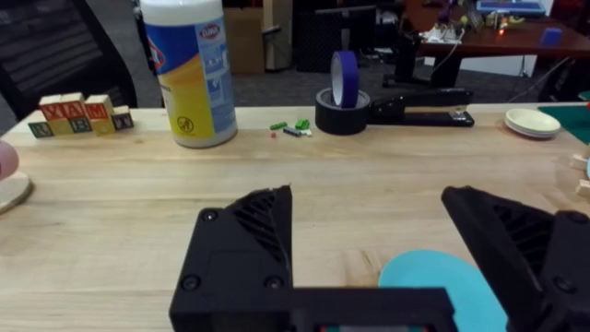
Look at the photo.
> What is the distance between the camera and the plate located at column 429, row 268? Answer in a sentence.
It's 34.6 centimeters away.
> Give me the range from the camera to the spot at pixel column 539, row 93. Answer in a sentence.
I'd estimate 248.0 centimeters.
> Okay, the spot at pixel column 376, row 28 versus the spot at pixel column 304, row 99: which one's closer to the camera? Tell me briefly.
Closer: the spot at pixel column 304, row 99
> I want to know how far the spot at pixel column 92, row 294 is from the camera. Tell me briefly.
Depth: 33.2 centimeters.
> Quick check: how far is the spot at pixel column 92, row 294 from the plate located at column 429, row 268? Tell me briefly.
Just about 34.0 centimeters.
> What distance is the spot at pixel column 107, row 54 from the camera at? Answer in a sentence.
I'd estimate 127.9 centimeters.
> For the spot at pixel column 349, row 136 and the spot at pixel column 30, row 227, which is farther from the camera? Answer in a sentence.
It would be the spot at pixel column 349, row 136.
